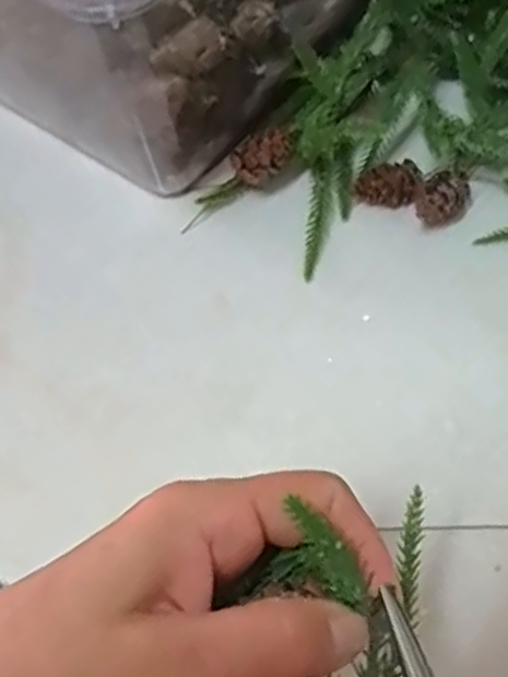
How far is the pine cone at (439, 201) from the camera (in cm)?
40.7
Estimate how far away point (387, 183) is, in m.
0.403
